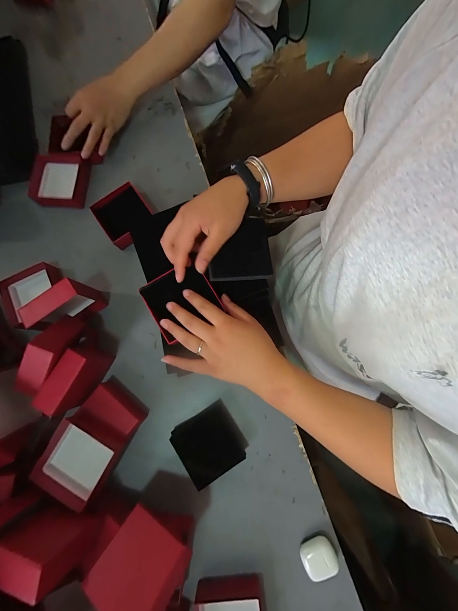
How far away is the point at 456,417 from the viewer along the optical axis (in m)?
0.200

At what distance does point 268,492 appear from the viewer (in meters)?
0.382

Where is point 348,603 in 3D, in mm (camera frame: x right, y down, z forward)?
(170, 424, 352)

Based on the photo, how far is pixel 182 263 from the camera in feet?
0.982

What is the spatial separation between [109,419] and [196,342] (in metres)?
0.205

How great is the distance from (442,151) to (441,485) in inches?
11.11

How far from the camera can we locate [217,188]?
0.971 feet

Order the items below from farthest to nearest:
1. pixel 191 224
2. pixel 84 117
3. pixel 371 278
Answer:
1. pixel 84 117
2. pixel 191 224
3. pixel 371 278

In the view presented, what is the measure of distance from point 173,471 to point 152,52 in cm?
71.2

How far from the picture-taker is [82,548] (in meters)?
0.303

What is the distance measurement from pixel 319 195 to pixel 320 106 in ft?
2.676

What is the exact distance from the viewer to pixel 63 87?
54.1 centimetres

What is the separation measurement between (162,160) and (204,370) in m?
0.434

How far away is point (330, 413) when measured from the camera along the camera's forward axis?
268 millimetres

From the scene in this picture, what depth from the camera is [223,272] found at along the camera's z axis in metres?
0.318

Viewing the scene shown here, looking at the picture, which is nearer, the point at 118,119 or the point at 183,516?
the point at 183,516

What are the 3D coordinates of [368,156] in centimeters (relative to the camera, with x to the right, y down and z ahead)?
(14.6, -15.5, 25.7)

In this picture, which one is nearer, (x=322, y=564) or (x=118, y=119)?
(x=322, y=564)

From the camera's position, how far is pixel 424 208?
19.2 centimetres

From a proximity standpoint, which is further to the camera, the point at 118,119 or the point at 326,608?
the point at 118,119

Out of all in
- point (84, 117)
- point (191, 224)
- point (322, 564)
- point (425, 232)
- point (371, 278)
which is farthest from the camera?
point (84, 117)

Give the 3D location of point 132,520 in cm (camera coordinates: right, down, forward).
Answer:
(-12.0, 26.9, 30.9)

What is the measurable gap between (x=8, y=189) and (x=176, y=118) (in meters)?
0.371
